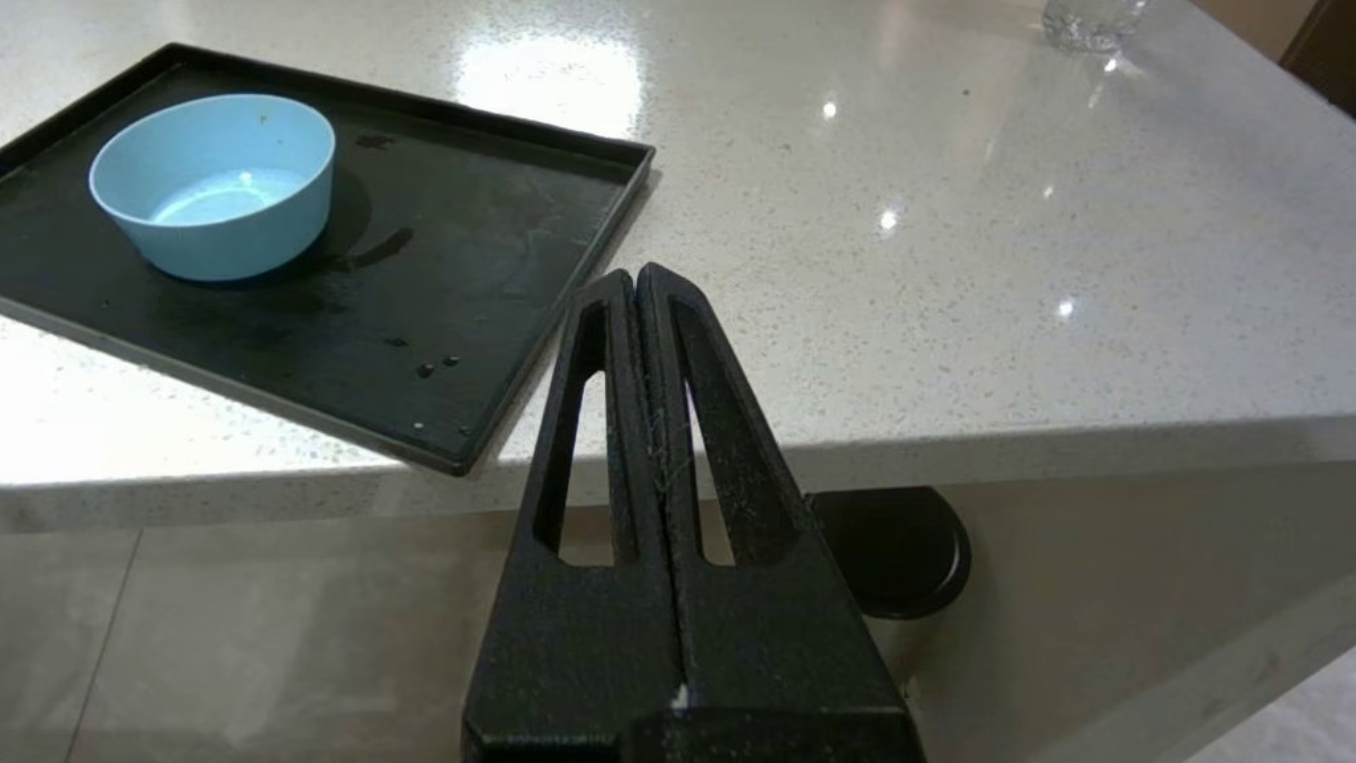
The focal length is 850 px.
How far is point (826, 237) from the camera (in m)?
0.467
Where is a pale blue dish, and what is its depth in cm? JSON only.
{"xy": [209, 176], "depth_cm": 48.8}
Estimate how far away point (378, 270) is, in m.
0.441
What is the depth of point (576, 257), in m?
0.448
